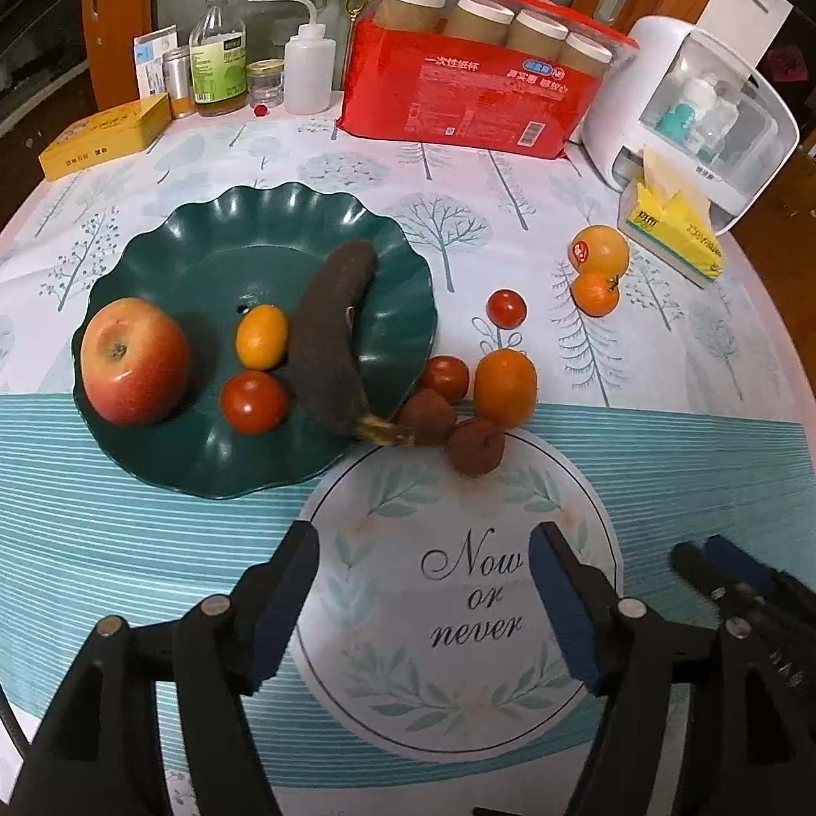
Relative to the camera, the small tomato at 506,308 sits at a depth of 0.253 m.
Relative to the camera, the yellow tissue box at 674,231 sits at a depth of 0.329 m.
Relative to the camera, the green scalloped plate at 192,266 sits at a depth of 0.237 m.
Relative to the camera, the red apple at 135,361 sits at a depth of 0.153 m.
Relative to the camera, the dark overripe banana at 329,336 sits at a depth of 0.199 m.
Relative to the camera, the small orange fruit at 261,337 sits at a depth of 0.195 m.
